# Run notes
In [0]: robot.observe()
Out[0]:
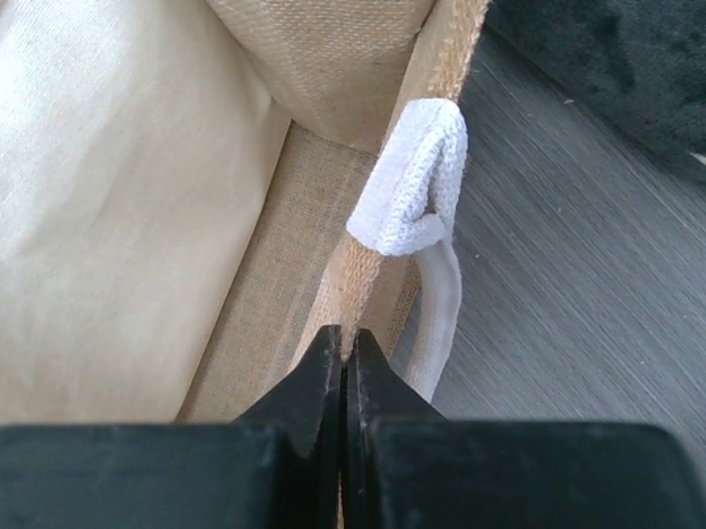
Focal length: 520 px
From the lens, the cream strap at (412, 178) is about 109 mm away.
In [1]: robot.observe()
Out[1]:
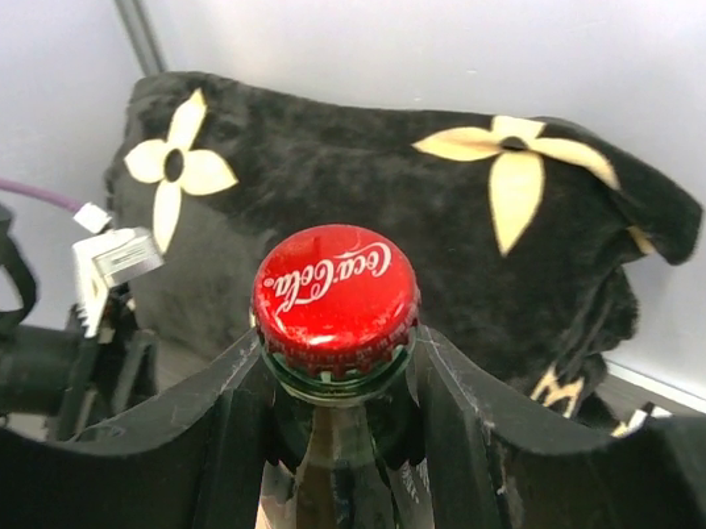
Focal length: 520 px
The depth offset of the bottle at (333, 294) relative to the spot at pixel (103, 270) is -215 mm.
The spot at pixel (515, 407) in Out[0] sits 338 mm from the camera.
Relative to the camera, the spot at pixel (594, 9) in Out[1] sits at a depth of 423 mm.
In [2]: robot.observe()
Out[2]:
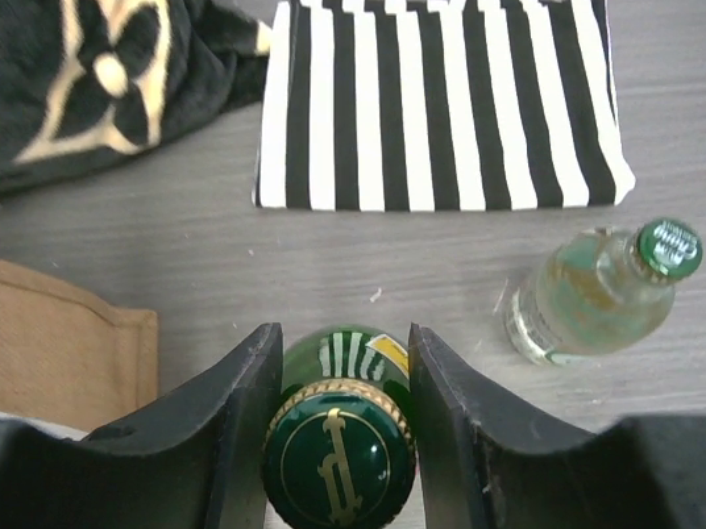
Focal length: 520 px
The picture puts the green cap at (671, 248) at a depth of 214 mm.
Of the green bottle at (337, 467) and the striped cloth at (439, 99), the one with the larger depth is the striped cloth.
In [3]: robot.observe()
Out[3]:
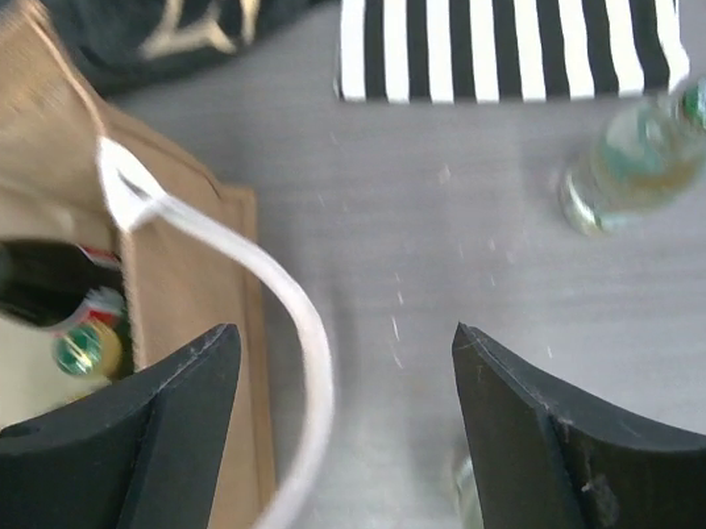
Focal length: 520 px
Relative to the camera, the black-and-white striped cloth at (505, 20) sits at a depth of 452 mm.
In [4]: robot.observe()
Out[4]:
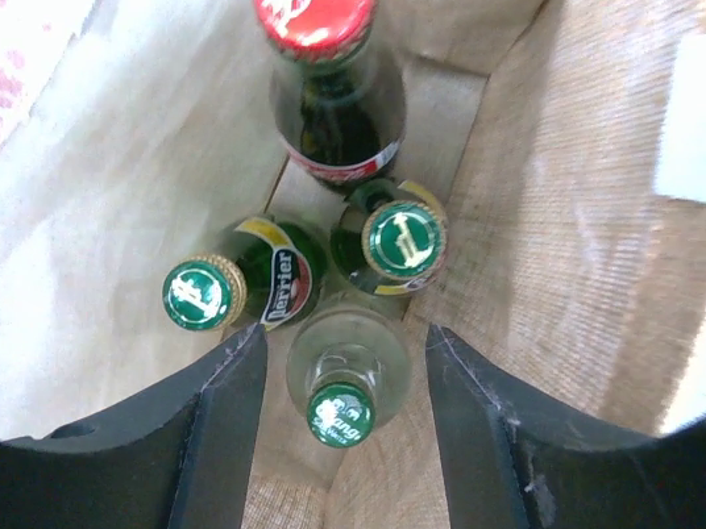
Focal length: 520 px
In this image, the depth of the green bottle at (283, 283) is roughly 234 mm.
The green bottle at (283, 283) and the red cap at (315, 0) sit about 139 mm from each other.
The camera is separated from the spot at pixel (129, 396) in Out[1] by 309 mm.
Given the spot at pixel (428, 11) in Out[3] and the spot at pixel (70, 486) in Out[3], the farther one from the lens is the spot at pixel (428, 11) in Out[3].
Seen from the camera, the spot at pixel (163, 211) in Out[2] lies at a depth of 411 mm.
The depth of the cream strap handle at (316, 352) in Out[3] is 308 mm.
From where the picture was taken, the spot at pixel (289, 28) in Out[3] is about 478 mm away.
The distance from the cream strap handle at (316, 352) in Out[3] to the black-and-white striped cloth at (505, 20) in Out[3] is 339 mm.
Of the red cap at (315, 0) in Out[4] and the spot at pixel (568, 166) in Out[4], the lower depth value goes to the red cap at (315, 0) in Out[4].
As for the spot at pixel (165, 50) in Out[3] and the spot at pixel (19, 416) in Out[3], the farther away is the spot at pixel (165, 50) in Out[3].
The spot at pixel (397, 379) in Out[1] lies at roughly 116 mm from the camera.
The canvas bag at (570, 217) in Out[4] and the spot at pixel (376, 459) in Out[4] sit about 190 mm from each other.
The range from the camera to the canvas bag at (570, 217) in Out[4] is 177 mm.
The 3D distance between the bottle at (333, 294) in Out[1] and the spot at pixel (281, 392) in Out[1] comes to 33 mm.
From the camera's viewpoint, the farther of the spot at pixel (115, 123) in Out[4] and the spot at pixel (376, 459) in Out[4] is the spot at pixel (376, 459) in Out[4].
